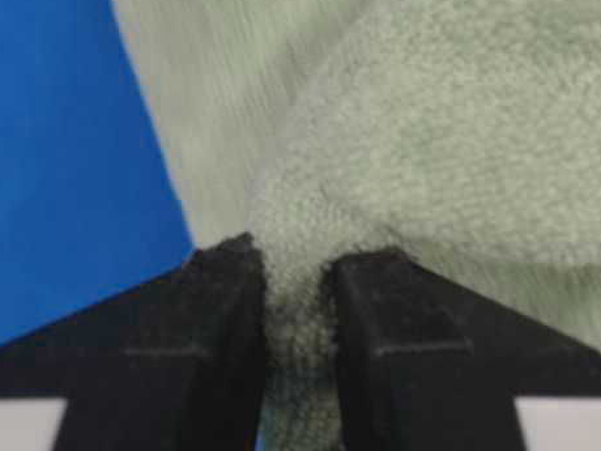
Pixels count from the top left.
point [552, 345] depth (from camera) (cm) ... 10.8
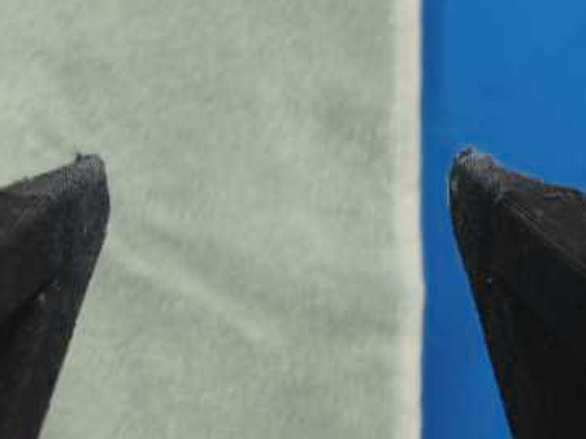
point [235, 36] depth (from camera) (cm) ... 34.5
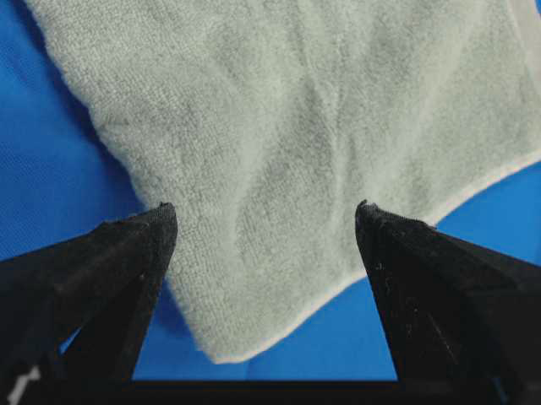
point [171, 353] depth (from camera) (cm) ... 26.8
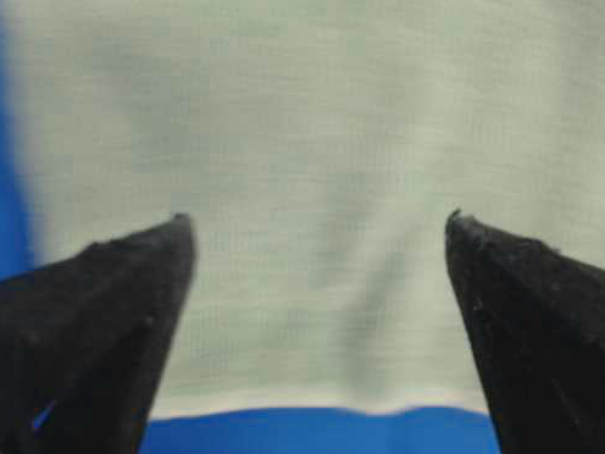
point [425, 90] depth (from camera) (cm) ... 23.6
